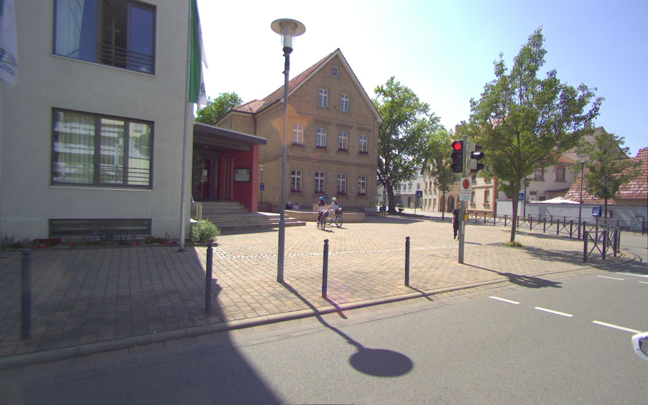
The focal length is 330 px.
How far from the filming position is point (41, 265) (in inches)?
238

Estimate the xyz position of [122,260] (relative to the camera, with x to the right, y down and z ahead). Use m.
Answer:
(-4.18, 1.09, 6.79)

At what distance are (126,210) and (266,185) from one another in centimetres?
2245

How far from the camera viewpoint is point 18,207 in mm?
8280

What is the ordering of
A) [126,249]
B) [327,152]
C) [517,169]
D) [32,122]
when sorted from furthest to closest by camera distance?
1. [327,152]
2. [517,169]
3. [32,122]
4. [126,249]

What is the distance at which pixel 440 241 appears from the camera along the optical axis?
13.1m

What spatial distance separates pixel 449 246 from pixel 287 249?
591 cm

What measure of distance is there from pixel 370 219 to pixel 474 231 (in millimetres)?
7808

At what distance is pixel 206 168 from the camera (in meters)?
19.9

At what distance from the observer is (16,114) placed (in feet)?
27.0

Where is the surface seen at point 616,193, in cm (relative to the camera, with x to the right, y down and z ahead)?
(2787, -109, 3200)

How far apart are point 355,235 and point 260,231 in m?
3.73

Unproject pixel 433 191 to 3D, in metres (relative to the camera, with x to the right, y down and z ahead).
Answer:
(20.64, -2.55, 63.88)

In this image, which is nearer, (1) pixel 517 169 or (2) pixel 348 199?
(1) pixel 517 169

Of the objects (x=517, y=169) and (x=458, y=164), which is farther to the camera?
(x=517, y=169)

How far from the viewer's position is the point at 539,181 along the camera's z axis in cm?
4378

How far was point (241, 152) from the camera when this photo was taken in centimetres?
1797

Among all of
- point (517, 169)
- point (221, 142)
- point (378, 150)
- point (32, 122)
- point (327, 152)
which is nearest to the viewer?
point (32, 122)

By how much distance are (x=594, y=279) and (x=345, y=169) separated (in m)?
27.2

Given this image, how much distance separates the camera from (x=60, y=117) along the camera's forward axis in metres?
9.07

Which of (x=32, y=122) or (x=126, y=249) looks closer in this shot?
(x=126, y=249)

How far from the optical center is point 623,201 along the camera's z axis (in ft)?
103

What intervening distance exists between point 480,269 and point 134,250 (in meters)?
8.09
